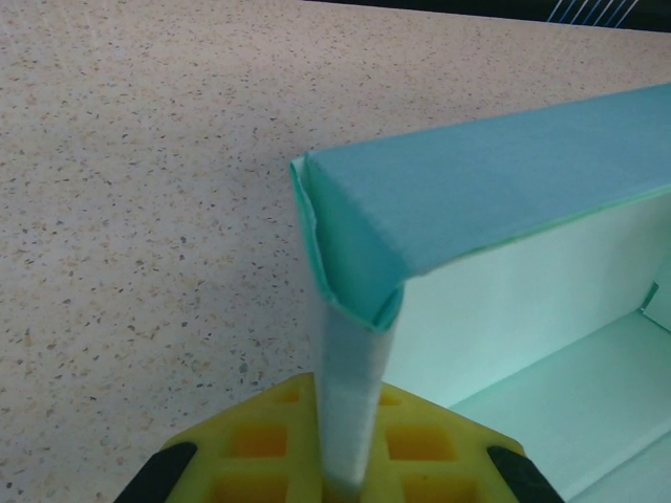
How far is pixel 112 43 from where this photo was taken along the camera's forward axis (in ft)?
1.026

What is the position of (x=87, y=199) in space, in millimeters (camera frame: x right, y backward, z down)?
(-147, -240, -30)

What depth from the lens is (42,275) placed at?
0.212 m

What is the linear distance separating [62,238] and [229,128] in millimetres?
129

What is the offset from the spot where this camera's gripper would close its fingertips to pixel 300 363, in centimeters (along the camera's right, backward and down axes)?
(-2.0, -12.4, 2.5)

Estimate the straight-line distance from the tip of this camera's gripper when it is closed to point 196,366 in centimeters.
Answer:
13.4

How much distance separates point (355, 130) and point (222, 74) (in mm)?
114

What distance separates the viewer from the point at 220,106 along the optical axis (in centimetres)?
30.1

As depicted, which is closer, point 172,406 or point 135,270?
point 172,406

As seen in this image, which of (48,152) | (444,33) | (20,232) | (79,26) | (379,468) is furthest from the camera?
(444,33)

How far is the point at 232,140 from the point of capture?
0.938 ft

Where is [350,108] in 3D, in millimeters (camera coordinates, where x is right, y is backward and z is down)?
(12, -328, -115)

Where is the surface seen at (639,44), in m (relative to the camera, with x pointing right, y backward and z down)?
(0.375, -0.499, -0.255)

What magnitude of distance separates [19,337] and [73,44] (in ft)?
0.754

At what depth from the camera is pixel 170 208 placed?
0.814 ft

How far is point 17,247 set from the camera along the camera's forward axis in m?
0.217

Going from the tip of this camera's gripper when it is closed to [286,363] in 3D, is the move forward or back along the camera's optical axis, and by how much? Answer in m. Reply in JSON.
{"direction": "forward", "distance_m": 0.121}

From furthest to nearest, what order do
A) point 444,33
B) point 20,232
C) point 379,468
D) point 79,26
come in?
point 444,33, point 79,26, point 20,232, point 379,468

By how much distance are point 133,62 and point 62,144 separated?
93 mm

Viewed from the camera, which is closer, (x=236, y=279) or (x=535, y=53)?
(x=236, y=279)

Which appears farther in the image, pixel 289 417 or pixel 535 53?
pixel 535 53

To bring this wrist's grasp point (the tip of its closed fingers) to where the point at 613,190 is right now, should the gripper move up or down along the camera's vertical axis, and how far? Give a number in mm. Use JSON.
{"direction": "up", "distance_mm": 43}

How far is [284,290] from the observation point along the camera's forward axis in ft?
0.773

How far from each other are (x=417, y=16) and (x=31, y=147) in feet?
1.228

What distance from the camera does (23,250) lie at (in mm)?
217

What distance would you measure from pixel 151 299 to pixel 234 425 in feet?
0.555

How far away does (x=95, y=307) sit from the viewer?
209 millimetres
